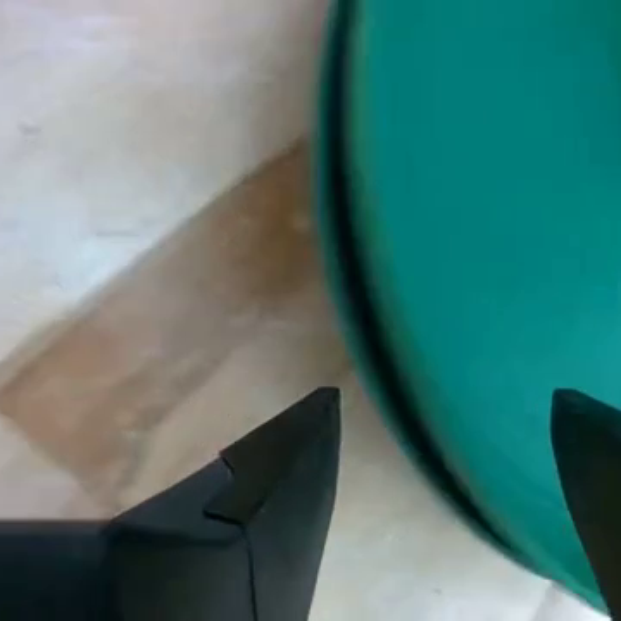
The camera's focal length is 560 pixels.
| distance, fingertips to the green plate @ x=580, y=264 | 118 mm. |
